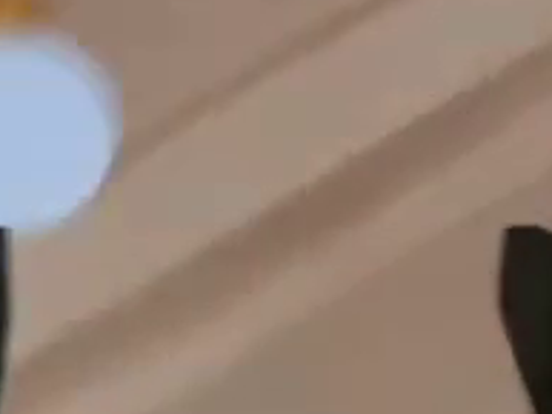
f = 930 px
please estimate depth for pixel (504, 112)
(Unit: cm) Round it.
It's about 33 centimetres away.
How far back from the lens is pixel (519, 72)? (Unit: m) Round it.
Maybe 0.32 metres.
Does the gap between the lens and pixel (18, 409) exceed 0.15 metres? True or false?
True.
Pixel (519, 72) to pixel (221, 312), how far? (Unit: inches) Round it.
Close to 5 inches.
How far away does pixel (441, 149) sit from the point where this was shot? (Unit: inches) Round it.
I'd estimate 13 inches.
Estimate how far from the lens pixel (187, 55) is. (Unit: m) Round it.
Close to 0.27 metres.
